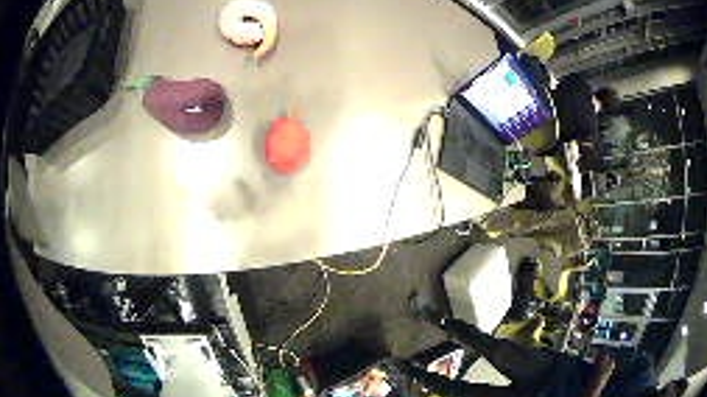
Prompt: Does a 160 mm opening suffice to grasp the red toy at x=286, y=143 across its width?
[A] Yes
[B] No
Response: A

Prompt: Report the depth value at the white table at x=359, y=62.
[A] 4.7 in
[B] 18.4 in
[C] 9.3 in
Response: B

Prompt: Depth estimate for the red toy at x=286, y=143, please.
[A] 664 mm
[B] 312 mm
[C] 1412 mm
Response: B

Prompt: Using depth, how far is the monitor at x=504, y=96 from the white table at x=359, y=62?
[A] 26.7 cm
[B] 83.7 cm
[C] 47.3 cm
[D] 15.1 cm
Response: C

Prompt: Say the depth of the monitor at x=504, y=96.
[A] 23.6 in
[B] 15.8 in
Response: A

